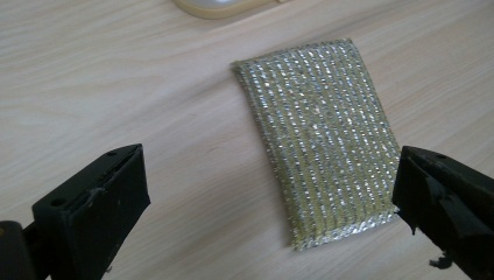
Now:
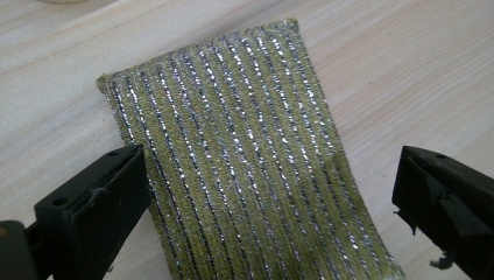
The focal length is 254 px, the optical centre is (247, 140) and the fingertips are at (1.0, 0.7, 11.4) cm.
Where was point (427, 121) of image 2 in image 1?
[436, 110]
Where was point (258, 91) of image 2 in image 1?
[334, 75]
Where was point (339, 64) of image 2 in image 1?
[377, 69]
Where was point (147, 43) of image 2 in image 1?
[259, 45]
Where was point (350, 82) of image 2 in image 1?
[384, 80]
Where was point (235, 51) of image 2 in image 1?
[319, 52]
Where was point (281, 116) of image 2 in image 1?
[349, 92]
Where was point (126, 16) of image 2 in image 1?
[246, 29]
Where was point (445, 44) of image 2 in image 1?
[445, 63]
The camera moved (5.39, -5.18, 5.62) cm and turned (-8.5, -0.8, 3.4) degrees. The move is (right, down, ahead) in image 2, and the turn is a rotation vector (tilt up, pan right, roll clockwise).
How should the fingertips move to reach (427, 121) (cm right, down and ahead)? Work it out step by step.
In image 1: (436, 110)
Lens distortion: small
With the camera's turn undone = (436, 110) rotated by (8.5, 0.8, -3.4) degrees = (445, 58)
Shift in y = 58 − 121 = -63 px
Pixels from centre = 58 − 140 = -82 px
Depth = (focal length × move down − pixels from centre × move ahead) / shift = (254 × (-5.18) − (-82) × 5.62) / (-63) = (-1315.72 − (-460.84)) / (-63) = -854.88 / (-63) = 13.6 cm
Right of the camera = (x − centre x) × depth / focal length = (427 − 247) × 13.6 / 254 = 9.6 cm
Down from the camera = (y − centre y) × depth / focal length = (121 − 140) × 13.6 / 254 = -1.0 cm
From the fingertips = (right, down, depth) − fingertips = (9.6, -1.0, 13.6) − (1.0, 0.7, 11.4) = (8.6, -1.7, 2.2) cm
Between the fingers? no
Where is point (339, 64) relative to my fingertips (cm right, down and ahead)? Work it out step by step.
In image 1: (377, 69)
Lens distortion: small
With the camera's turn undone = (377, 69) rotated by (8.5, 0.8, -3.4) degrees = (383, 17)
Shift in y = 17 − 64 = -47 px
Pixels from centre = 17 − 140 = -123 px
Depth = (focal length × move down − pixels from centre × move ahead) / shift = (254 × (-5.18) − (-123) × 5.62) / (-47) = (-1315.72 − (-691.26)) / (-47) = -624.46 / (-47) = 13.3 cm
Right of the camera = (x − centre x) × depth / focal length = (339 − 247) × 13.3 / 254 = 4.8 cm
Down from the camera = (y − centre y) × depth / focal length = (64 − 140) × 13.3 / 254 = -4.0 cm
From the fingertips = (right, down, depth) − fingertips = (4.8, -4.0, 13.3) − (1.0, 0.7, 11.4) = (3.8, -4.7, 1.9) cm
Between the fingers? no
